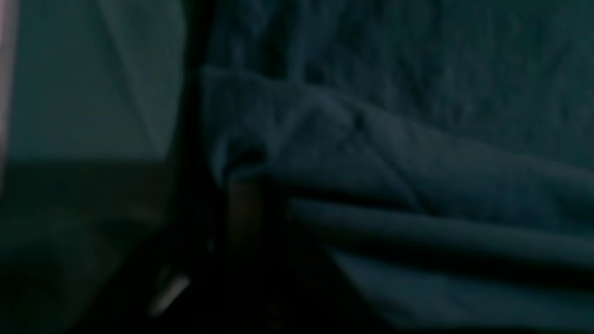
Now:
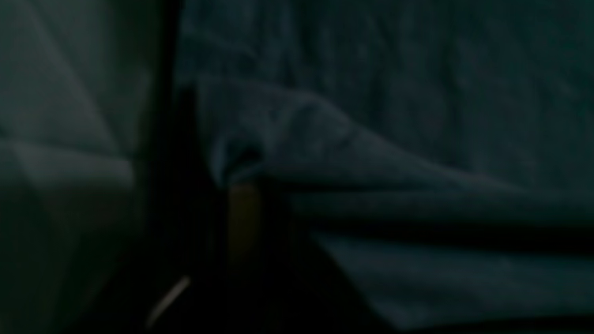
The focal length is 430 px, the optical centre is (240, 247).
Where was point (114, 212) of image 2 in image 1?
[156, 25]
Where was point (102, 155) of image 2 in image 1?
out of view
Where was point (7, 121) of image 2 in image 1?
out of view
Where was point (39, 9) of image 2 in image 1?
out of view
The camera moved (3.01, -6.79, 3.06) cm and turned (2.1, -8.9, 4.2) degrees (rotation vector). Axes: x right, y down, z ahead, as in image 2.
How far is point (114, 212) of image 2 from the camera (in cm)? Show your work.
In image 1: (156, 25)
Lens distortion: small
Corrected for the turn = (156, 25) rotated by (-2.1, 8.9, -4.2) degrees = (210, 53)
Shift in y = 53 - 212 = -159 px
Pixels from centre = 53 - 247 = -194 px
Depth = (focal length * move down - pixels from centre * move ahead) / shift = (430 * (-6.79) - (-194) * 3.06) / (-159) = (-2919.7 - (-593.64)) / (-159) = -2326.06 / (-159) = 14.6 cm
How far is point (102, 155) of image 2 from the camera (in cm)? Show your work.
In image 1: out of view, so can't triangulate
Depth by eye ≈ 14.6 cm
